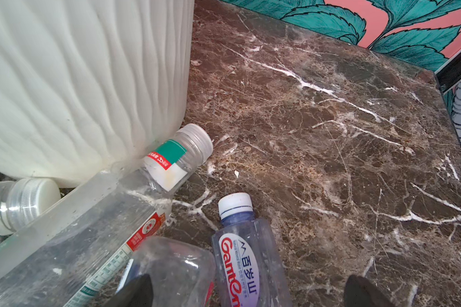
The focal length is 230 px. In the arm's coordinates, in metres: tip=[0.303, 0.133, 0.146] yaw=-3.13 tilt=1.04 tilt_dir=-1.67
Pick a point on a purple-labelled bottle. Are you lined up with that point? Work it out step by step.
Purple-labelled bottle: at (246, 276)
Going straight down, the gripper lands at: (221, 300)
Gap right in the picture ≈ 0.016 m
Gap up in the picture ≈ 0.014 m
Picture right, in the arm's axes = (cos(yaw), sin(yaw)) = (cos(-3.13), sin(-3.13)) = (-1.000, -0.012)
Picture up, in the arm's axes = (-sin(yaw), cos(yaw)) = (0.012, -1.000)
Move = gap right × picture right + gap up × picture up = 0.016 × (-1.000, -0.012) + 0.014 × (0.012, -1.000) = (-0.016, -0.014) m
Goal = tip + move = (0.303, 0.133) + (-0.016, -0.014) = (0.287, 0.119) m
Distance to move = √((-0.016)² + (-0.014)²) = 0.021 m
Lined up (within 0.02 m)? 0.021 ≥ 0.02, so no
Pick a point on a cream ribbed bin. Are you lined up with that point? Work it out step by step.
Cream ribbed bin: at (45, 53)
Going straight down, the gripper lands at: (221, 300)
Gap right in the picture ≈ -0.097 m
Gap up in the picture ≈ 0.089 m
Picture right, in the arm's axes = (cos(yaw), sin(yaw)) = (cos(-3.13), sin(-3.13)) = (-1.000, -0.012)
Picture up, in the arm's axes = (-sin(yaw), cos(yaw)) = (0.012, -1.000)
Move = gap right × picture right + gap up × picture up = -0.097 × (-1.000, -0.012) + 0.089 × (0.012, -1.000) = (0.098, -0.088) m
Goal = tip + move = (0.303, 0.133) + (0.098, -0.088) = (0.401, 0.045) m
Distance to move = √(0.098² + (-0.088)²) = 0.132 m
Lined up (within 0.02 m)? 0.132 ≥ 0.02, so no
